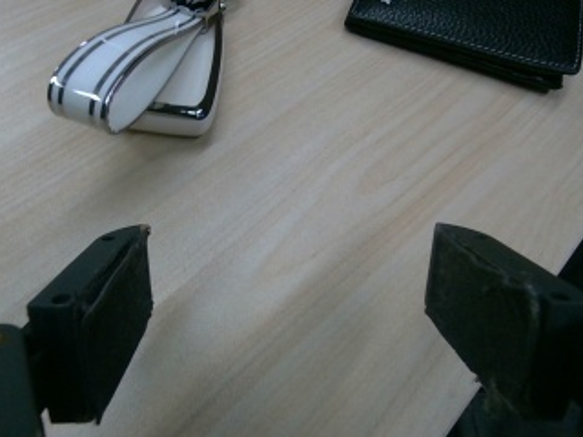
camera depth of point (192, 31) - 143 mm
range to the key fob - 117 mm
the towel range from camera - not visible
